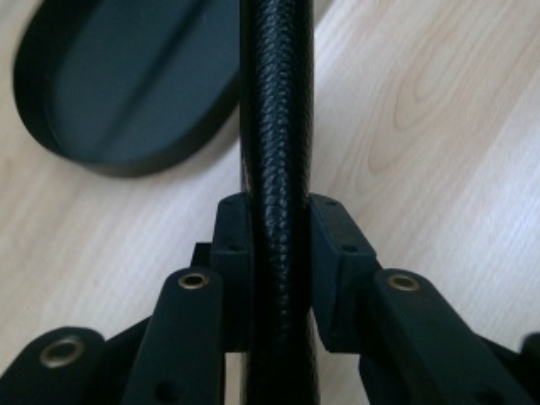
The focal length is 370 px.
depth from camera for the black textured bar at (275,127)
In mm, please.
97 mm.

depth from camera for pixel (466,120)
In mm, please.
216 mm.

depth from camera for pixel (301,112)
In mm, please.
99 mm.

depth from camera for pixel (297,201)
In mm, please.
97 mm.

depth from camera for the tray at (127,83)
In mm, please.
250 mm.

